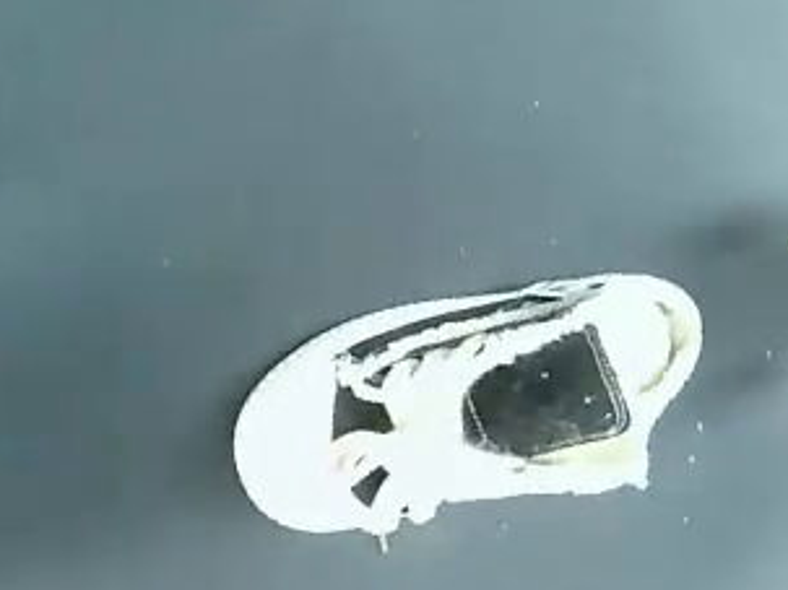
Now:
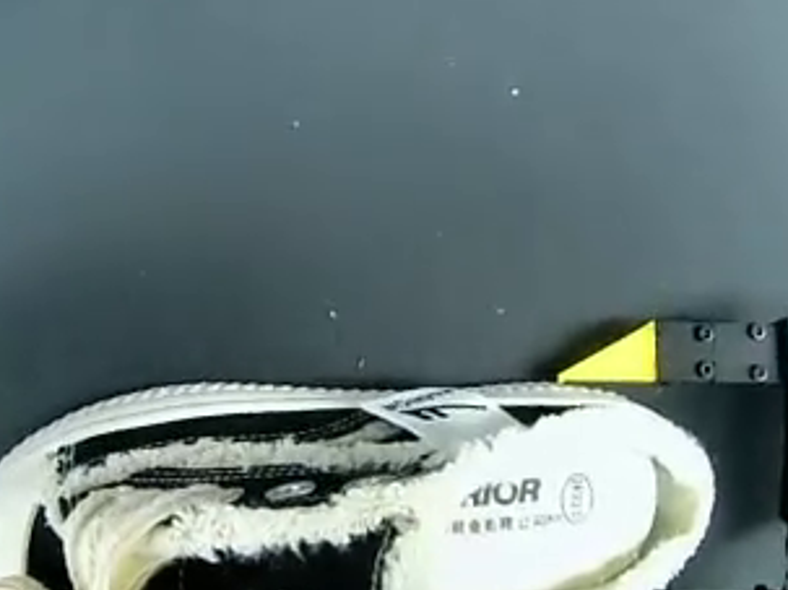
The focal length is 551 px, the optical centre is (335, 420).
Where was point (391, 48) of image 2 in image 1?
[460, 79]
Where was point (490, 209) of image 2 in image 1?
[538, 178]
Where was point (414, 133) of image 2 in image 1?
[487, 135]
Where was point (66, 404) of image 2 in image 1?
[289, 338]
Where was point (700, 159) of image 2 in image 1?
[647, 130]
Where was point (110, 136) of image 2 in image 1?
[283, 144]
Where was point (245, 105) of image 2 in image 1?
[379, 121]
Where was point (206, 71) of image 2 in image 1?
[344, 97]
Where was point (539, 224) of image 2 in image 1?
[566, 185]
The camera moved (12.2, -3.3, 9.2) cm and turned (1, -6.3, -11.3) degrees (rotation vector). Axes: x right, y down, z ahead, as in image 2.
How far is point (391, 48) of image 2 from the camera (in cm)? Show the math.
In image 1: (460, 79)
Lens distortion: too large to triangulate
Depth by eye ≈ 18.1 cm
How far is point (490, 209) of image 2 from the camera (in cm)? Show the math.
In image 1: (538, 178)
Lens distortion: too large to triangulate
Depth by eye ≈ 18.7 cm
